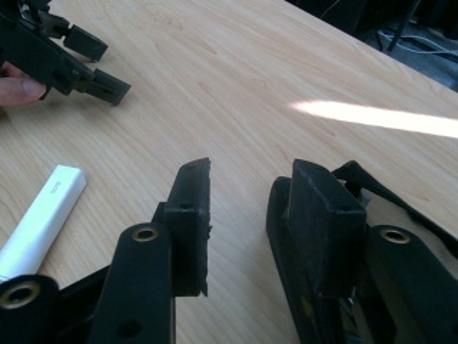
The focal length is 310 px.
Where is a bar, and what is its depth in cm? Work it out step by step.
Location: (35, 221)
Endpoints: (21, 218), (53, 241)
Span in pixels = √((53 - 21)² + (241 - 218)²) = 39 px
True span ≈ 2.4 cm
Distance from the camera = focal length × true span / span in pixels = 310 × 2.4 / 39 = 19.1 cm
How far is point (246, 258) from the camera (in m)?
0.22
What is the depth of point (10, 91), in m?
0.25
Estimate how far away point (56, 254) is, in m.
0.21
